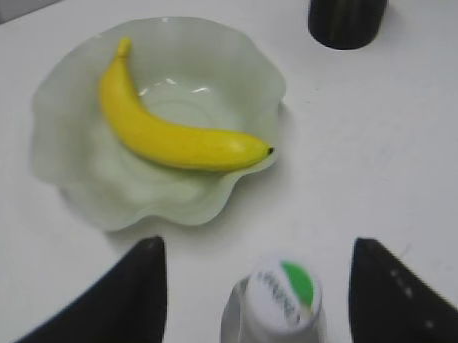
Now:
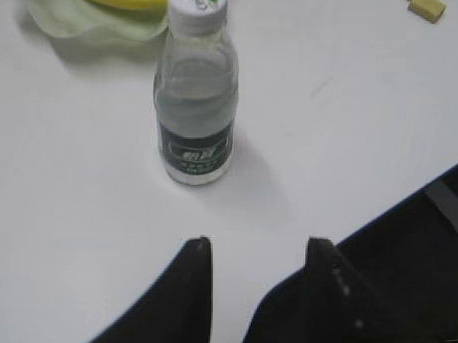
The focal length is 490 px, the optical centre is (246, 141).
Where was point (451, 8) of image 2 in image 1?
out of view
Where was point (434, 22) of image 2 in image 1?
out of view
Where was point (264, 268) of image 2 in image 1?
out of view
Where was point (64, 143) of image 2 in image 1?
out of view
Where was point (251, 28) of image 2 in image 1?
[314, 175]
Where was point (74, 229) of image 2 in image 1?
out of view
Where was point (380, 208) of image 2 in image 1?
out of view
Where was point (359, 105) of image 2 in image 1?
[449, 275]
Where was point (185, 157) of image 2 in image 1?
out of view
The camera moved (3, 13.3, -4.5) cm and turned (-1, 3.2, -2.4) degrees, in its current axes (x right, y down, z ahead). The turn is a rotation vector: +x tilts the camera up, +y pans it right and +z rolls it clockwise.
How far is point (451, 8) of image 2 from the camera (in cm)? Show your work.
Match in image 1: out of view, so can't triangulate
Estimated depth ≈ 50.8 cm
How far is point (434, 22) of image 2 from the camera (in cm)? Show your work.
Match in image 1: out of view, so can't triangulate
Estimated depth ≈ 49.4 cm
